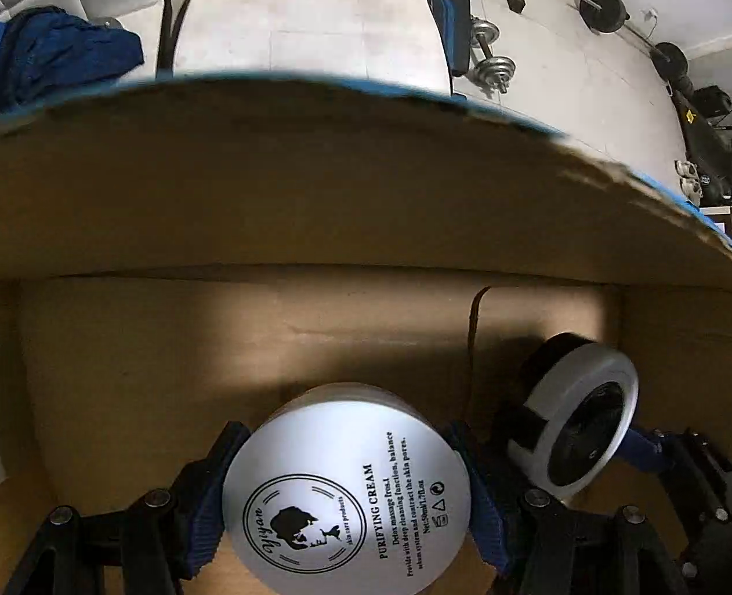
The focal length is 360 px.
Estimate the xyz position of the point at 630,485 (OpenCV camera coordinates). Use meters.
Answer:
(0.171, 0.112, 0.155)

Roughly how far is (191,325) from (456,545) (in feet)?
0.37

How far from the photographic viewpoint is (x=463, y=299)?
5.74 inches

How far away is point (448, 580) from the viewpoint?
0.531ft

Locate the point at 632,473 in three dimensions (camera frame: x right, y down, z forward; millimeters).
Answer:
(170, 104, 156)

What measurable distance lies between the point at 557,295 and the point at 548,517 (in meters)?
0.13

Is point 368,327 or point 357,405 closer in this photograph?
point 357,405

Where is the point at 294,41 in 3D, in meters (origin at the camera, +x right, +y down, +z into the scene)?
(-0.097, -0.382, 0.419)

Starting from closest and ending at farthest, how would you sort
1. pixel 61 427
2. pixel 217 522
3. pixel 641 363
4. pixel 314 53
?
1. pixel 217 522
2. pixel 61 427
3. pixel 641 363
4. pixel 314 53

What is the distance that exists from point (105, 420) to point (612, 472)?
28.4cm

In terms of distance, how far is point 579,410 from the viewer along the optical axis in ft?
0.39

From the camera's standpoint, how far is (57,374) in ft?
0.33

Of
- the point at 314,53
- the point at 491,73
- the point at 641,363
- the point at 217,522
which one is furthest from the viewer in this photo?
the point at 491,73

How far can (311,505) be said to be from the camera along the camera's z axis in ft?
0.24

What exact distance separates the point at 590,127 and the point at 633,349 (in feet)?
4.71

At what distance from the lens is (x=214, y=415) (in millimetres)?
122

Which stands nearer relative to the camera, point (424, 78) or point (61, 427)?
point (61, 427)

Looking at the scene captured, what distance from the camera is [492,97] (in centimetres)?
97.8

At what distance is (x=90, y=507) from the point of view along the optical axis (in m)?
0.10

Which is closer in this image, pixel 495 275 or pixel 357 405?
pixel 357 405

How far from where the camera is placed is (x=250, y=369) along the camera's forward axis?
0.408ft

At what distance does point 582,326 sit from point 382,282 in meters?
0.12

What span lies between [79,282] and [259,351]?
7.8 cm
